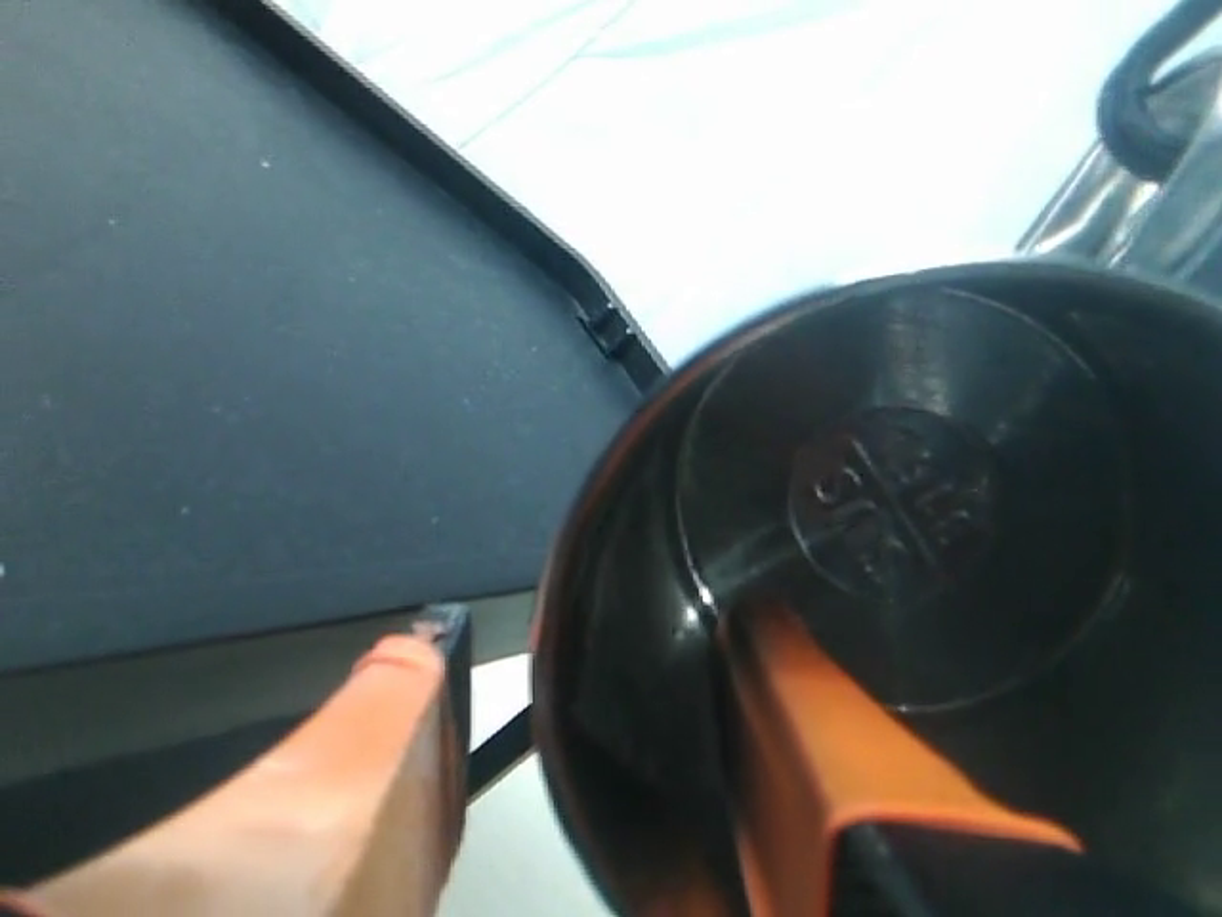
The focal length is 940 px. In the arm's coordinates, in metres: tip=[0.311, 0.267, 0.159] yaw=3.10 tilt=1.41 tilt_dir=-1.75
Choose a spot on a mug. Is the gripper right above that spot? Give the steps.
Mug: at (898, 497)
Going straight down, the gripper lands at: (603, 672)
Gap right in the picture ≈ 0.022 m
Gap up in the picture ≈ 0.018 m
Picture right, in the arm's axes = (cos(yaw), sin(yaw)) = (cos(3.10), sin(3.10)) = (-0.999, 0.042)
Picture up, in the arm's axes = (-sin(yaw), cos(yaw)) = (-0.042, -0.999)
Move = gap right × picture right + gap up × picture up = 0.022 × (-0.999, 0.042) + 0.018 × (-0.042, -0.999) = (-0.023, -0.017) m
New position = tip + move = (0.311, 0.267) + (-0.023, -0.017) = (0.288, 0.250) m
Distance to move = √((-0.023)² + (-0.017)²) = 0.029 m
Lined up (within 0.02 m)? 0.029 ≥ 0.02, so no
